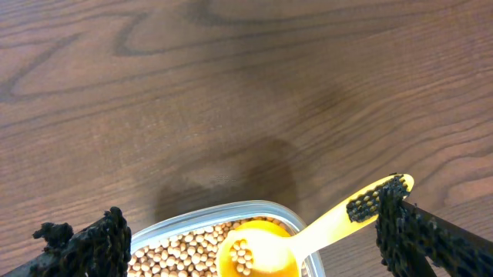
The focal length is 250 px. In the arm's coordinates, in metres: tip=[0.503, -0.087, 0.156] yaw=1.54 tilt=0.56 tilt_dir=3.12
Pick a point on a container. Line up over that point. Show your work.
Container: pixel (221, 214)
Where the gripper would land: (245, 200)
Error right in the image ≈ -0.018 m
Error up in the image ≈ -0.011 m
Image right, in the arm's axes = (cos(yaw), sin(yaw)) = (cos(1.54), sin(1.54)) = (0.031, 1.000)
Image up, in the arm's axes = (-sin(yaw), cos(yaw)) = (-1.000, 0.031)
Move = error right × image right + error up × image up = -0.018 × (0.031, 1.000) + (-0.011) × (-1.000, 0.031) = (0.010, -0.018) m
Target = tip + move = (0.503, -0.087) + (0.010, -0.018) = (0.513, -0.105) m
Length of the move = √(0.010² + (-0.018)²) = 0.021 m
Lined up to begin with (within 0.02 m)? 0.021 ≥ 0.02, so no
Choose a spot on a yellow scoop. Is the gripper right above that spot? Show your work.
Yellow scoop: pixel (280, 250)
Where the gripper would land: (245, 200)
Error right in the image ≈ 0.025 m
Error up in the image ≈ -0.034 m
Image right, in the arm's axes = (cos(yaw), sin(yaw)) = (cos(1.54), sin(1.54)) = (0.031, 1.000)
Image up, in the arm's axes = (-sin(yaw), cos(yaw)) = (-1.000, 0.031)
Move = error right × image right + error up × image up = 0.025 × (0.031, 1.000) + (-0.034) × (-1.000, 0.031) = (0.035, 0.024) m
Target = tip + move = (0.503, -0.087) + (0.035, 0.024) = (0.538, -0.063) m
Length of the move = √(0.035² + 0.024²) = 0.042 m
Lined up (within 0.02 m)? 0.042 ≥ 0.02, so no
